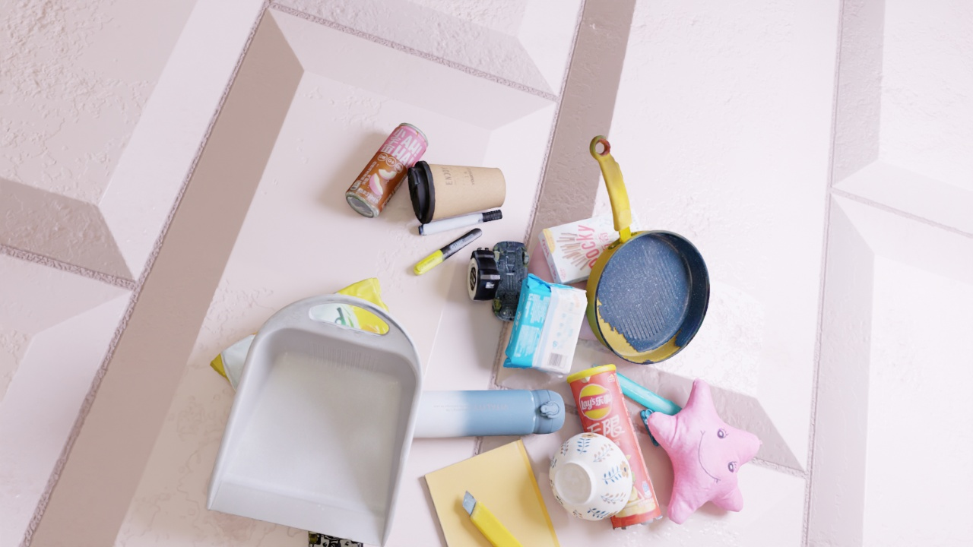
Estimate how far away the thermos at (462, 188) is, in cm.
103.3
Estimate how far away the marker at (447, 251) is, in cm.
103.8
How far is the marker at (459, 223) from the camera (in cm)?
105.3
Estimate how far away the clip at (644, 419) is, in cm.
101.2
